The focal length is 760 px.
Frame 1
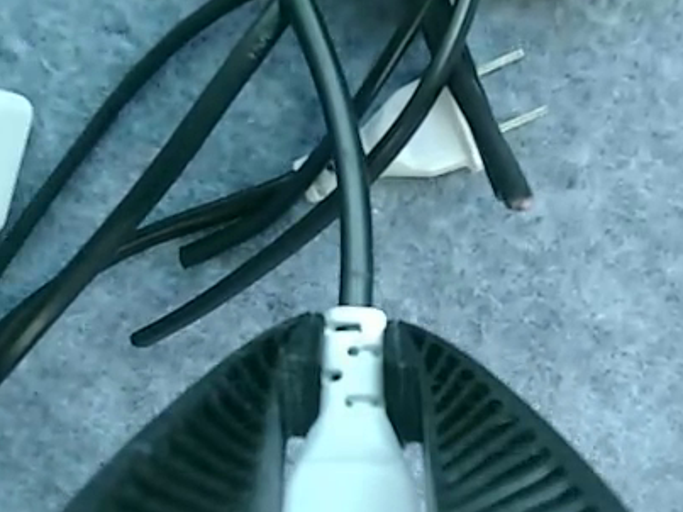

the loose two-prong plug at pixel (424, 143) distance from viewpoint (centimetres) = 15.2
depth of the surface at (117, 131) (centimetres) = 16.3
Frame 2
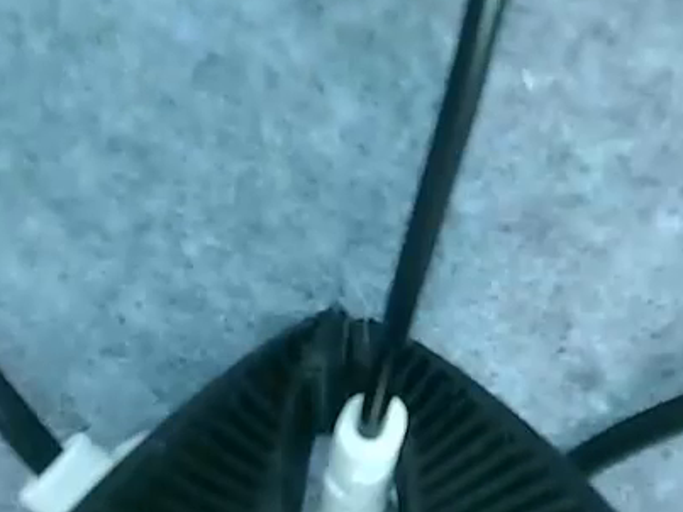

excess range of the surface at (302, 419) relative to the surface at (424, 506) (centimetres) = 2.0
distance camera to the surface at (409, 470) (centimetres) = 9.9
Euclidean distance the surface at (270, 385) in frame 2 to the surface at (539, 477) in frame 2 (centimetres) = 4.0
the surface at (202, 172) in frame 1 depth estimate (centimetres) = 16.4
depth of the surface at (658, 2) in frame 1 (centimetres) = 15.5
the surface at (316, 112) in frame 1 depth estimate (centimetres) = 16.1
